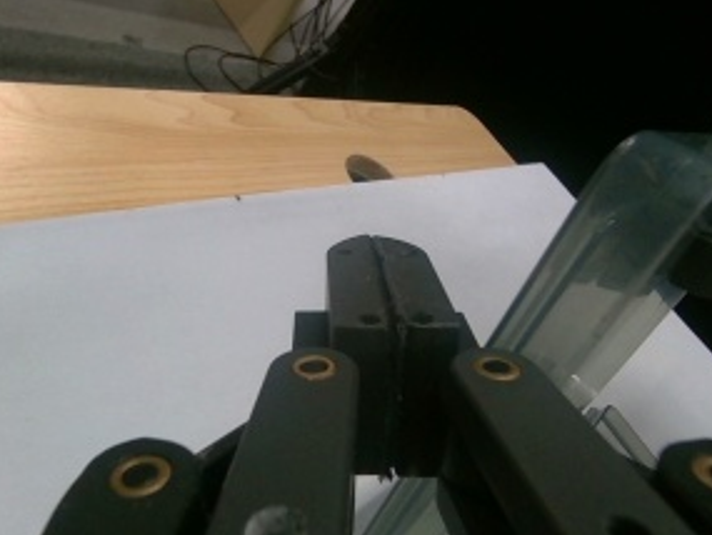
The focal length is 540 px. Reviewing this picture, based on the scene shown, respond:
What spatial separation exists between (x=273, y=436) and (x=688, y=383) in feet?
1.534

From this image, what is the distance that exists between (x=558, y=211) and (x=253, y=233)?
1.117 feet

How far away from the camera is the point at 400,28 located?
1331mm

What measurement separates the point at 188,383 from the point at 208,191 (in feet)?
0.439

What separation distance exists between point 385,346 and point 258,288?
16.3 centimetres

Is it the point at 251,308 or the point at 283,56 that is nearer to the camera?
the point at 251,308

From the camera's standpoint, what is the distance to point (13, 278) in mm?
177

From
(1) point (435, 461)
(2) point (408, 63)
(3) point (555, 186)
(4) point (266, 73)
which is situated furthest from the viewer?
(4) point (266, 73)

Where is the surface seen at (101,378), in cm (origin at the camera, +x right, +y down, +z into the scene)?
(-8.5, 3.7, 17.4)

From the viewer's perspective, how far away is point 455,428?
76 millimetres

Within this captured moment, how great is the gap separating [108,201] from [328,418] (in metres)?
0.223

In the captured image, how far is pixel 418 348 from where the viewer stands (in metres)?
0.084

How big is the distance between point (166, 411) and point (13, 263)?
0.074m

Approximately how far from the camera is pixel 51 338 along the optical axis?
0.172 meters

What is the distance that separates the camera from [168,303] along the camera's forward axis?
0.207 m

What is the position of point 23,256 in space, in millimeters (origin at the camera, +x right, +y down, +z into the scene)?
(-118, -4, 184)

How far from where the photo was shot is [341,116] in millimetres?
432

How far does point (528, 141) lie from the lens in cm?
112.3

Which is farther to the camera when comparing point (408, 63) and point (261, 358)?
point (408, 63)

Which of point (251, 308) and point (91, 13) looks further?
point (91, 13)

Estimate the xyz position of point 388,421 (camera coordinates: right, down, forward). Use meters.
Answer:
(0.005, 0.024, 0.084)

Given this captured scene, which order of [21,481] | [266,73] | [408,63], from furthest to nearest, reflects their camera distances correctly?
[266,73] > [408,63] > [21,481]

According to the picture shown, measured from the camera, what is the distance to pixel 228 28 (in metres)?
1.845
